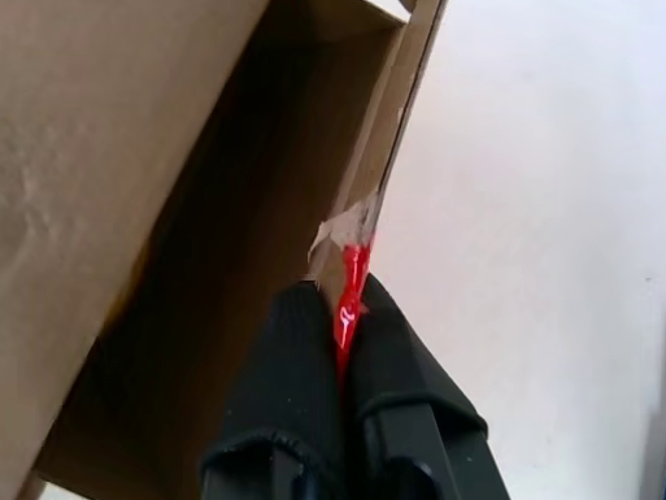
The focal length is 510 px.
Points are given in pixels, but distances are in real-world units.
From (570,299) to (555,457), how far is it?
5.5 cm

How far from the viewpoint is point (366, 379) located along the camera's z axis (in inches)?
2.43

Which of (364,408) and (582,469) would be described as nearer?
(364,408)

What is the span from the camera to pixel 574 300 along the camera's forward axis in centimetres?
18.6

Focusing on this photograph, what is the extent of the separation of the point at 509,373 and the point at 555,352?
0.058 feet

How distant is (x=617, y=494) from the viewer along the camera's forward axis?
0.178 m

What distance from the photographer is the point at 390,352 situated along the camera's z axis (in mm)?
64

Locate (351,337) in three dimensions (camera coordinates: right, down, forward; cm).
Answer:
(0.2, 1.1, 6.7)

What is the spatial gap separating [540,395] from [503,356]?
1.8 cm

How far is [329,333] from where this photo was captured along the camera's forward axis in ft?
0.223

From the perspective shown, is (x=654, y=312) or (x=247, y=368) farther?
(x=654, y=312)

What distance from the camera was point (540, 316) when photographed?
0.607 ft

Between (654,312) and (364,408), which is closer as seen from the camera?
(364,408)

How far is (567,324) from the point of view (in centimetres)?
18.5

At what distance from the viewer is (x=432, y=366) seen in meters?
0.064

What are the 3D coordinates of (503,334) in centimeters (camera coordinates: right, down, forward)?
(6.0, 3.0, 18.4)

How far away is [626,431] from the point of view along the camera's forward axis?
180 mm

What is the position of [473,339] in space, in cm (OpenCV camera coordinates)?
(4.9, 3.2, 18.4)

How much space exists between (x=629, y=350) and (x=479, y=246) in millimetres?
63

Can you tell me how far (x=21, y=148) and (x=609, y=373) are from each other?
189 mm
